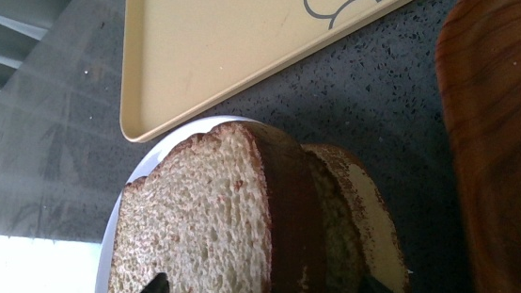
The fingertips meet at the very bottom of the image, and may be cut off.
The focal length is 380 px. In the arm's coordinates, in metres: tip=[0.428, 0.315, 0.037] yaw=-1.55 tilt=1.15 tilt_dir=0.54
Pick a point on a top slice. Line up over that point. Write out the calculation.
Top slice: pixel (203, 271)
Where the gripper would land: (261, 284)
Error right in the image ≈ -0.022 m
Error up in the image ≈ 0.006 m
Image right, in the arm's axes = (cos(yaw), sin(yaw)) = (cos(-1.55), sin(-1.55)) = (0.021, -1.000)
Image up, in the arm's axes = (-sin(yaw), cos(yaw)) = (1.000, 0.021)
Move = error right · image right + error up · image up = -0.022 · (0.021, -1.000) + 0.006 · (1.000, 0.021) = (0.006, 0.022) m
Goal = tip + move = (0.428, 0.315) + (0.006, 0.022) = (0.434, 0.337) m
Distance to move = √(0.006² + 0.022²) = 0.023 m
Lined up before the move (within 0.02 m)? 0.023 ≥ 0.02, so no
